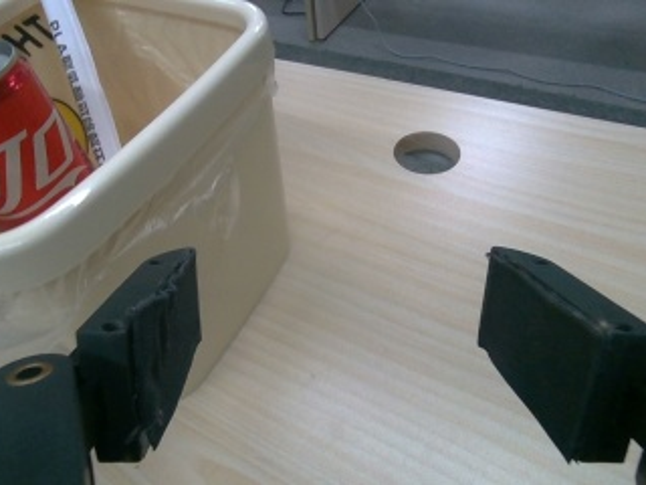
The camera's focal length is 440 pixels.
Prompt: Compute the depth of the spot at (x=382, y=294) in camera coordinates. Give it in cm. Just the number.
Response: 26.8

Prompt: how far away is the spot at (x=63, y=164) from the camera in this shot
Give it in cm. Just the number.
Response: 19.4

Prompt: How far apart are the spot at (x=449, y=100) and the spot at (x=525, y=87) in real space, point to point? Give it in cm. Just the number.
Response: 127.0

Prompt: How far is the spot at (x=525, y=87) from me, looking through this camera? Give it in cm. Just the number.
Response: 146.4

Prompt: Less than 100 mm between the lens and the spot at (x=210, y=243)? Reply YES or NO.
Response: NO

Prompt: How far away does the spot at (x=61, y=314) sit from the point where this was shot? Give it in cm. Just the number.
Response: 13.8

